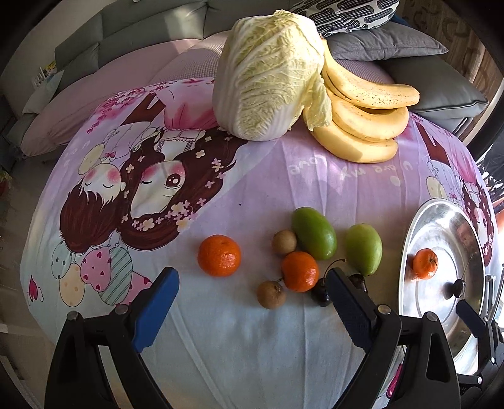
- the orange at (x=219, y=254) real width: 38 mm.
- depth at the dark cherry at (x=319, y=294): 156 mm.
